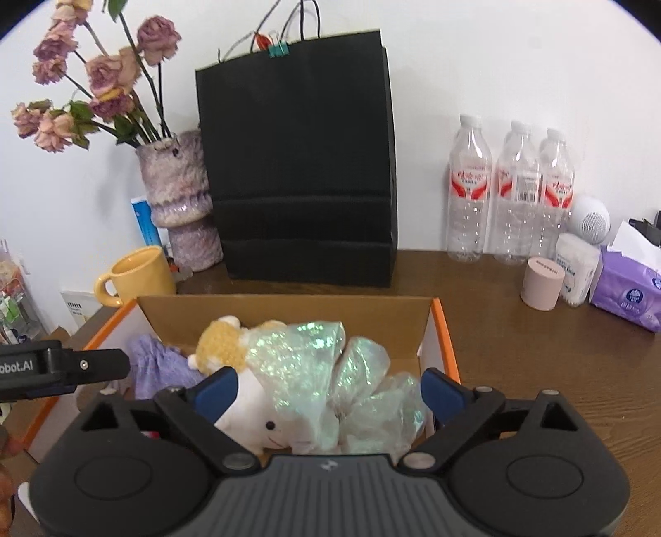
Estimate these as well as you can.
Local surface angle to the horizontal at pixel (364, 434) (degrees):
18
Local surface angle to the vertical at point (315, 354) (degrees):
50
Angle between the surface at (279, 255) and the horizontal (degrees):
89
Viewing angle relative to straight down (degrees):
62
